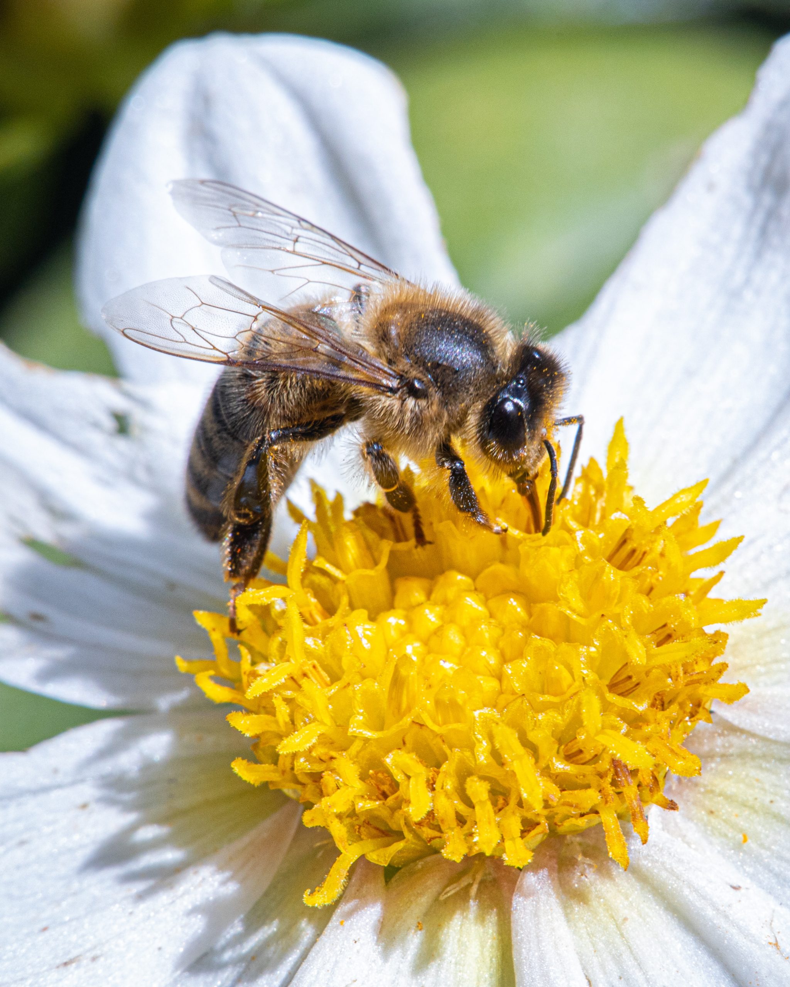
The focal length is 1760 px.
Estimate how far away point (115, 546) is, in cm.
6.2
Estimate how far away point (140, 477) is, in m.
0.063
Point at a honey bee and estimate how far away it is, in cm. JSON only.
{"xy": [340, 373], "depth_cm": 5.0}
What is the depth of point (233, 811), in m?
0.056
